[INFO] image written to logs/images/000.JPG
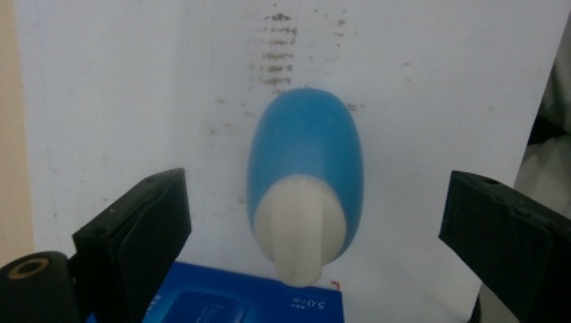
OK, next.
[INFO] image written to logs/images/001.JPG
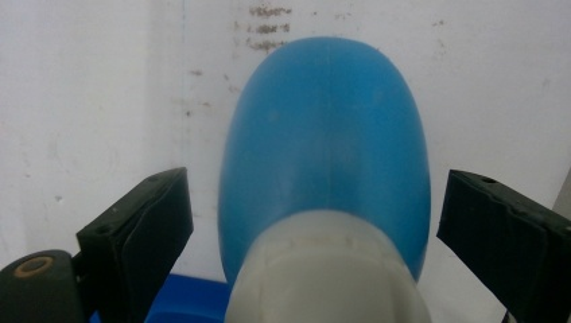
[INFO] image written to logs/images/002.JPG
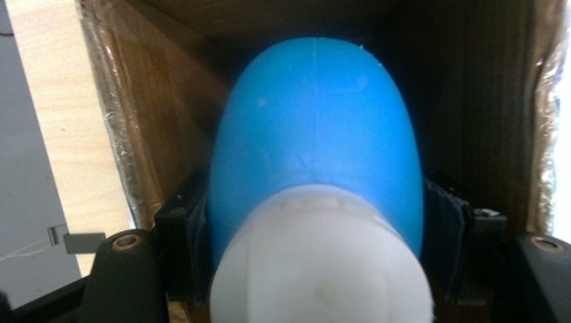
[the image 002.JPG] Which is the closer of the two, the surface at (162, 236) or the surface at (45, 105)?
surface at (162, 236)
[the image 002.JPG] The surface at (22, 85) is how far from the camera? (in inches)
38.6
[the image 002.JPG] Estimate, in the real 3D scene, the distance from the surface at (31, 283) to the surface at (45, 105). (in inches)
49.1
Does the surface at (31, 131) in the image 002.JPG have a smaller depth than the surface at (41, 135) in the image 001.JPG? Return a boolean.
False
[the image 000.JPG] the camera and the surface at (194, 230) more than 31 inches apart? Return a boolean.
False
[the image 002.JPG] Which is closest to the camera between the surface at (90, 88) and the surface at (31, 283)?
surface at (90, 88)
